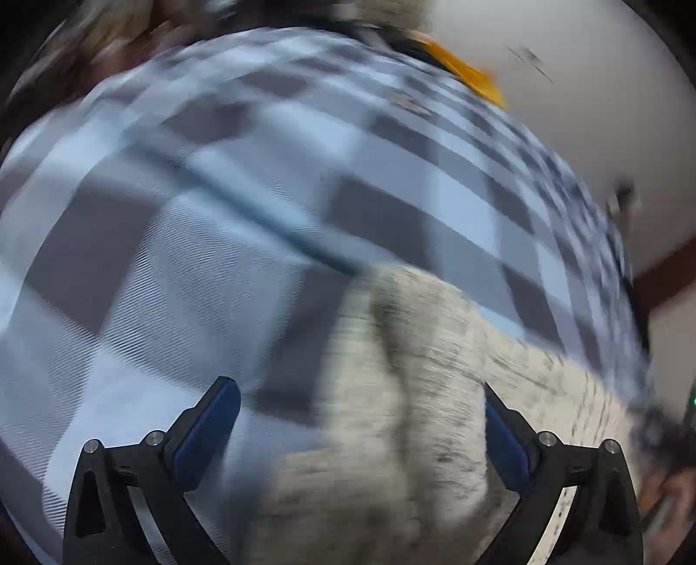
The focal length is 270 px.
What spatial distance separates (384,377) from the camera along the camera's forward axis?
0.095m

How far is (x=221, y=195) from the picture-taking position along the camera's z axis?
0.099 m

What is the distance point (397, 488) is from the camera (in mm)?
76

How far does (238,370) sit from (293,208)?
69 millimetres

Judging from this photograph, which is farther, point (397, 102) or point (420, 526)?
point (397, 102)

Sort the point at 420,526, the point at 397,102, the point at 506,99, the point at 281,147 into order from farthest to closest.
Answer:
the point at 506,99, the point at 397,102, the point at 281,147, the point at 420,526

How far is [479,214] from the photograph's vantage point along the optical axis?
7.18 inches

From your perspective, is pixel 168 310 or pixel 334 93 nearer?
pixel 168 310

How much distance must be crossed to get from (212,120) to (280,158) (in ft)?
0.181

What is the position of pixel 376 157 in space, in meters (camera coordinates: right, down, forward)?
(0.016, -0.095, 0.159)

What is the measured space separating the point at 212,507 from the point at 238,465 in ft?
0.069

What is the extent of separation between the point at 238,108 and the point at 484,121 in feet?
1.497

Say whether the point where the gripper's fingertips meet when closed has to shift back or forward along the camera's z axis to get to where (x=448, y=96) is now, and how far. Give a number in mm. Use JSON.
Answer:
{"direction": "forward", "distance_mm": 232}

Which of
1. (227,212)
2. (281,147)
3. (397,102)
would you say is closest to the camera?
(227,212)

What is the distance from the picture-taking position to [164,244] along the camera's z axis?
83 mm

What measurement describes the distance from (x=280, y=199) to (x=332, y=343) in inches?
2.54

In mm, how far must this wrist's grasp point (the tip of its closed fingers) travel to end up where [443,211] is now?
114

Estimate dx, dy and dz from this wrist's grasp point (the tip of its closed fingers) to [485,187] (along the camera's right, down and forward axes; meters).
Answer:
(0.124, -0.141, 0.083)

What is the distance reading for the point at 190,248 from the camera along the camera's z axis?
87 mm

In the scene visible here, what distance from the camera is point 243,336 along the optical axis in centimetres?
8.6

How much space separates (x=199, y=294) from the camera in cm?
8.3

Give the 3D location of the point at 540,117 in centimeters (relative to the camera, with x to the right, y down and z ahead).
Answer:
(130.7, -128.3, 117.8)

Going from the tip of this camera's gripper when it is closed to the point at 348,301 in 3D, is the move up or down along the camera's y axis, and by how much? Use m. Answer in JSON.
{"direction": "up", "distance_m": 0.035}

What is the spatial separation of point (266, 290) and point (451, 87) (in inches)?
24.26

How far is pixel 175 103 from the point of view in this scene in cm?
11.1

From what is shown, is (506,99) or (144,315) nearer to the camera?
(144,315)

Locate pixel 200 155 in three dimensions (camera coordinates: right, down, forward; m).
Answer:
(-0.073, -0.070, 0.099)
